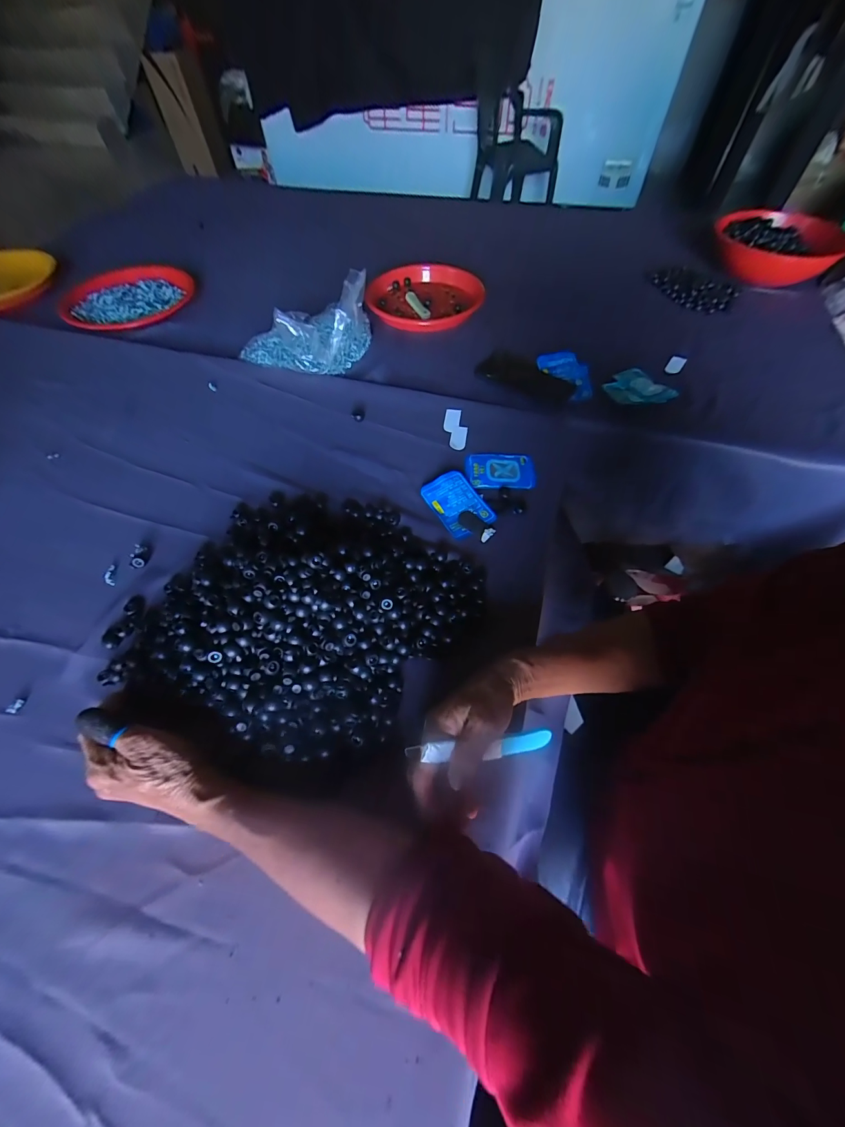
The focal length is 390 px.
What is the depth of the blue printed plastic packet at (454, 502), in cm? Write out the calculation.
Endpoints: (435, 478), (486, 540)
Actual span: about 10.7 cm
Span in pixels = sqrt((486 - 435)^2 + (540 - 478)^2) = 80 px
Depth = focal length * actual span / span in pixels = 390 * 10.7 / 80 = 52.2 cm
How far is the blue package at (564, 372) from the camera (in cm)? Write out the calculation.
Endpoints: (542, 354), (590, 398)
Actual span: about 11.2 cm
Span in pixels = sqrt((590 - 542)^2 + (398 - 354)^2) = 65 px
Depth = focal length * actual span / span in pixels = 390 * 11.2 / 65 = 67.2 cm
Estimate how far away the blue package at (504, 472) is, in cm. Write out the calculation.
Endpoints: (465, 470), (535, 471)
Actual span: about 10.0 cm
Span in pixels = sqrt((535 - 465)^2 + (471 - 470)^2) = 70 px
Depth = focal length * actual span / span in pixels = 390 * 10.0 / 70 = 55.7 cm
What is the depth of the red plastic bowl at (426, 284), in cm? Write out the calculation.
Endpoints: (364, 296), (485, 296)
Actual span: about 24.4 cm
Span in pixels = 485 - 364 = 121 px
Depth = focal length * actual span / span in pixels = 390 * 24.4 / 121 = 78.6 cm
